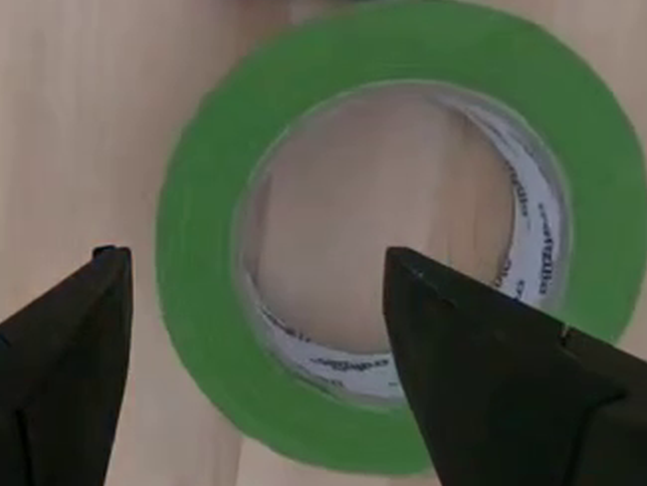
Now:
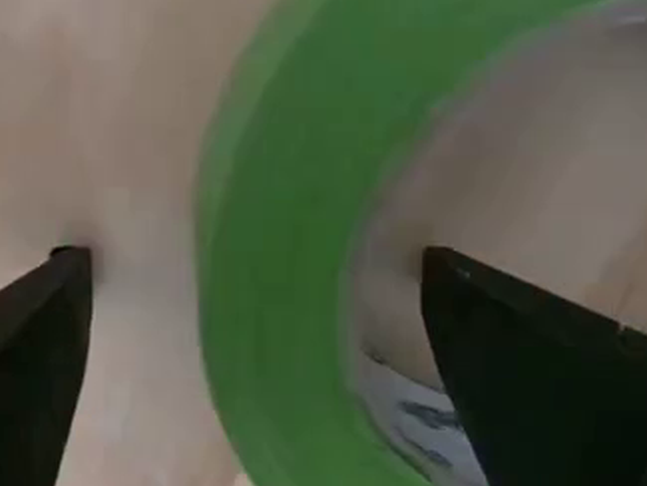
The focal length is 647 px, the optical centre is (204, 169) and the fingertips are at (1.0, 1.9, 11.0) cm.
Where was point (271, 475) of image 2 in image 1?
[232, 409]
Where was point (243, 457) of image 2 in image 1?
[214, 400]
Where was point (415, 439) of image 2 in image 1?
[319, 374]
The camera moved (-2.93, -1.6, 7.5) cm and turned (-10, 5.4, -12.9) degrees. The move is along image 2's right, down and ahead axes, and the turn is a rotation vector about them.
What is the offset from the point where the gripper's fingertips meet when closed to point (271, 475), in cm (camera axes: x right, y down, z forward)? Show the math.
Same point in image 1: (232, 409)
Lens distortion: small
With the camera's turn undone = (232, 409) rotated by (10, -5.4, 12.9) degrees = (132, 282)
Shift in y = 282 - 475 = -193 px
Pixels from centre = 282 - 169 = 113 px
Depth = (focal length · move down - pixels from centre · move ahead) / shift = (647 · (-1.6) - 113 · 7.5) / (-193) = (-1035.2 - 847.5) / (-193) = -1882.7 / (-193) = 9.8 cm
Right of the camera = (x - centre x) · depth / focal length = (271 - 204) · 9.8 / 647 = 1.0 cm
Down from the camera = (y - centre y) · depth / focal length = (475 - 169) · 9.8 / 647 = 4.6 cm
From the fingertips = (right, down, depth) - fingertips = (1.0, 4.6, 9.8) - (1.0, 1.9, 11.0) = (0.0, 2.7, -1.2) cm
Between the fingers? no
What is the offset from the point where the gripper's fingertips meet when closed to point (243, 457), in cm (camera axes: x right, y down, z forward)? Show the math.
Same point in image 1: (214, 400)
Lens distortion: small
With the camera's turn undone = (214, 400) rotated by (10, -5.4, 12.9) degrees = (117, 271)
Shift in y = 271 - 457 = -186 px
Pixels from centre = 271 - 169 = 102 px
Depth = (focal length · move down - pixels from centre · move ahead) / shift = (647 · (-1.6) - 102 · 7.5) / (-186) = (-1035.2 - 765) / (-186) = -1800.2 / (-186) = 9.7 cm
Right of the camera = (x - centre x) · depth / focal length = (243 - 204) · 9.7 / 647 = 0.6 cm
Down from the camera = (y - centre y) · depth / focal length = (457 - 169) · 9.7 / 647 = 4.3 cm
From the fingertips = (right, down, depth) - fingertips = (0.6, 4.3, 9.7) - (1.0, 1.9, 11.0) = (-0.4, 2.4, -1.3) cm
Between the fingers? no
